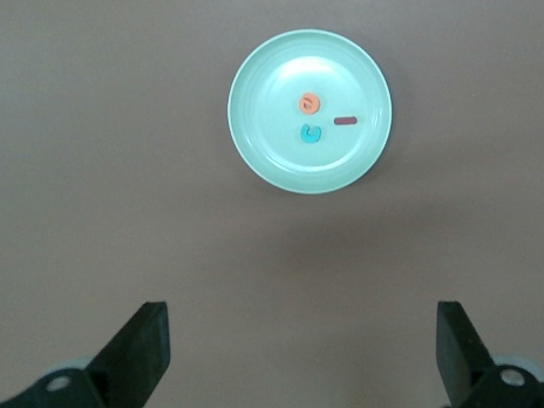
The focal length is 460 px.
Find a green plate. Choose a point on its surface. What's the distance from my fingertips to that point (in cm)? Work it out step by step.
Where the fingertips would meet: pixel (304, 311), depth ≈ 16.4 cm
Green plate: pixel (307, 170), depth ≈ 57.3 cm
Forward = object depth - fingertip depth = 57.3 - 16.4 = 40.9 cm
Right of the fingertips ≈ -2.2 cm
Down from the fingertips ≈ -2.4 cm
Distance = sqrt(forward^2 + right^2 + down^2) = sqrt(40.9^2 + (-2.2)^2 + (-2.4)^2) = 41.0 cm
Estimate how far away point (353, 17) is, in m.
0.553
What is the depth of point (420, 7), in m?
0.549
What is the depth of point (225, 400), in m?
0.640
